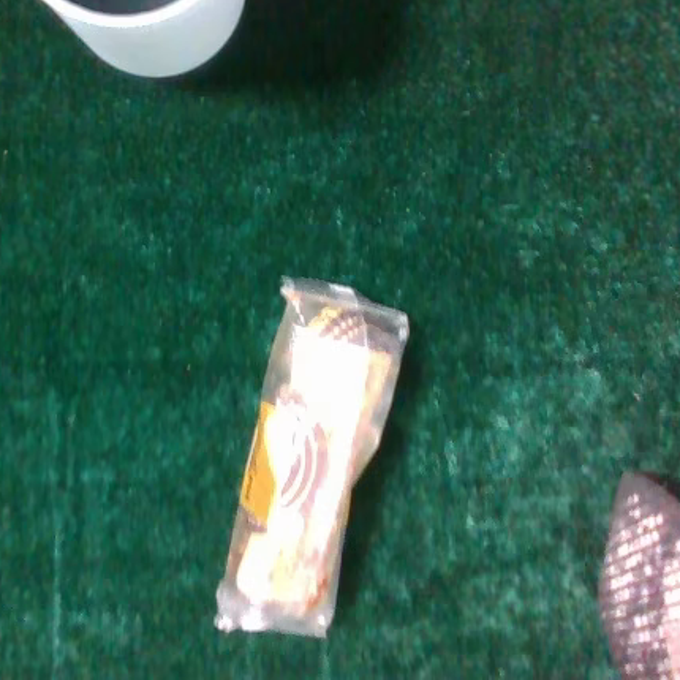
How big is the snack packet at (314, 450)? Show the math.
Actual size ~ 13.2 cm
Edge pixels: (276, 631), (349, 288)
Size in pixels = sqrt((349 - 276)**2 + (631 - 288)**2) = 351 px
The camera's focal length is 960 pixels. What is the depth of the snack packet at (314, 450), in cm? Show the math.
Depth = focal length * actual size / size in pixels = 960 * 13.2 / 351 = 36.1 cm
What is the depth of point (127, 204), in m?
0.38
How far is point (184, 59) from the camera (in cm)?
34.2
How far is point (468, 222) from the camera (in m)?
0.38
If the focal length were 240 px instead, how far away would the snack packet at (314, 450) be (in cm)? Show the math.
Depth = focal length * actual size / size in pixels = 240 * 13.2 / 351 = 9.0 cm
